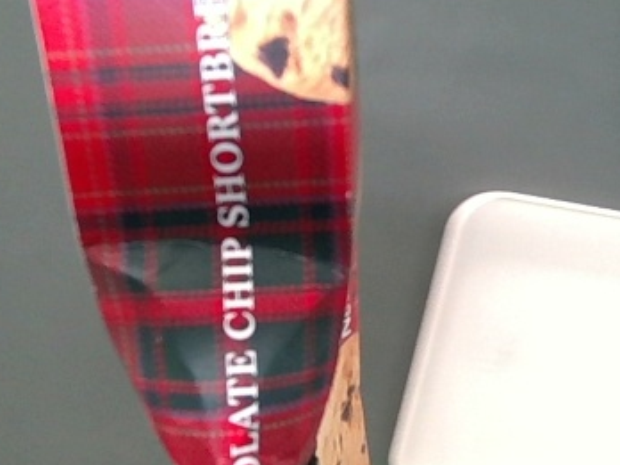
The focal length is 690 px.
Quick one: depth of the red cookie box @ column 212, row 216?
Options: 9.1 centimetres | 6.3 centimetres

9.1 centimetres

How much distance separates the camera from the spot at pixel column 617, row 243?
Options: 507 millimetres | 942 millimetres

507 millimetres

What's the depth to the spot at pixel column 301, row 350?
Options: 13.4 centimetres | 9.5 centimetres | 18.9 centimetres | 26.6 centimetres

9.5 centimetres

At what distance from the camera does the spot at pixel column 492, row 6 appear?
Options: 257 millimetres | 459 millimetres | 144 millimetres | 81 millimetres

459 millimetres

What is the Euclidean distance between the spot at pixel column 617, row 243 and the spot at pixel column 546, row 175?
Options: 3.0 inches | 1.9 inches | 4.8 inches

3.0 inches

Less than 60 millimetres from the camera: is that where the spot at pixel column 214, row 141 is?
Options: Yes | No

No

